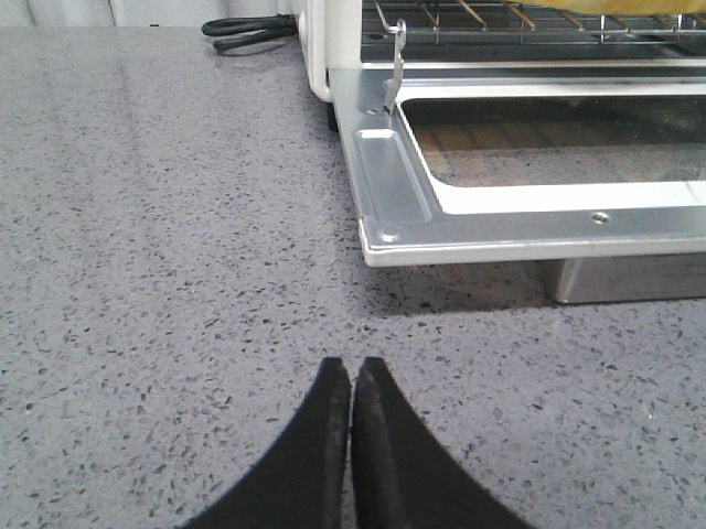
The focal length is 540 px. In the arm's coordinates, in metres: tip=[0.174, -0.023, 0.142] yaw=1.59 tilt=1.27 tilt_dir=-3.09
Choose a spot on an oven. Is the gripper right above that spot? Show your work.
Oven: at (513, 131)
Spot straight below the gripper: (362, 497)
Offset right in the picture ≈ 0.095 m
Offset up in the picture ≈ 0.234 m
Picture right, in the arm's axes = (cos(yaw), sin(yaw)) = (cos(1.59), sin(1.59)) = (-0.019, 1.000)
Picture up, in the arm's axes = (-sin(yaw), cos(yaw)) = (-1.000, -0.019)
Move = offset right · picture right + offset up · picture up = 0.095 · (-0.019, 1.000) + 0.234 · (-1.000, -0.019) = (-0.236, 0.091) m
Target = tip + move = (0.174, -0.023) + (-0.236, 0.091) = (-0.062, 0.068) m
Distance to move = √((-0.236)² + 0.091²) = 0.253 m
Lined up (within 0.02 m)? 0.253 ≥ 0.02, so no
